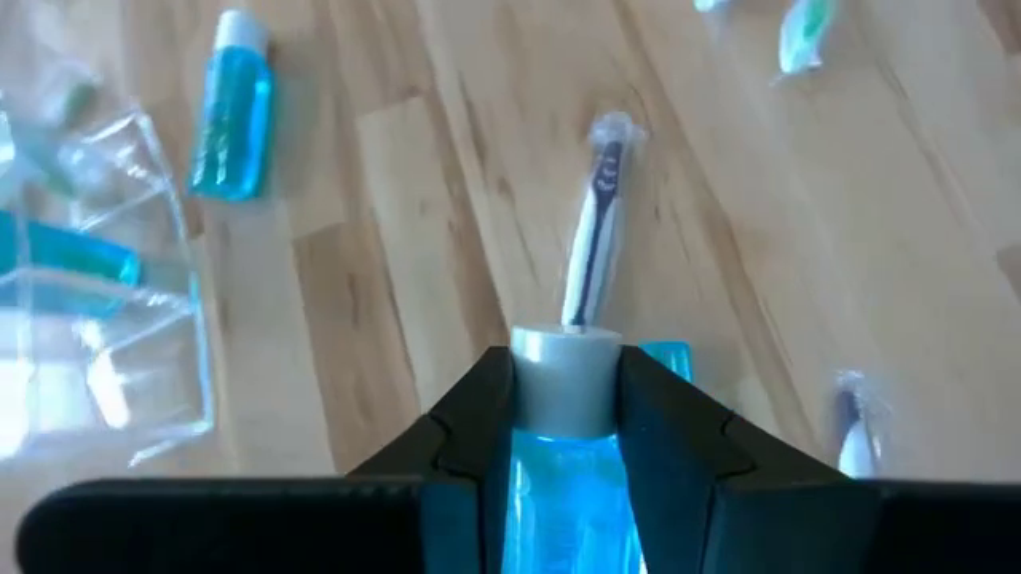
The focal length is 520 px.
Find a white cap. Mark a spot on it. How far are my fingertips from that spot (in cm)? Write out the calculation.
Where the fingertips would meet: at (561, 382), depth ≈ 11.0 cm
White cap: at (565, 356), depth ≈ 9.8 cm
Ahead = object depth - fingertip depth = 9.8 - 11.0 = -1.2 cm
Right of the fingertips ≈ 0.0 cm
Down from the fingertips ≈ -0.7 cm
Distance = √(ahead² + right² + down²) = √((-1.2)² + 0.0² + (-0.7)²) = 1.4 cm
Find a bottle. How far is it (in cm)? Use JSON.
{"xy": [232, 142], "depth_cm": 24.8}
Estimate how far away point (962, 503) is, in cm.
3.5
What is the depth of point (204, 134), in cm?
24.8
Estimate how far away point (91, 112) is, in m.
0.288
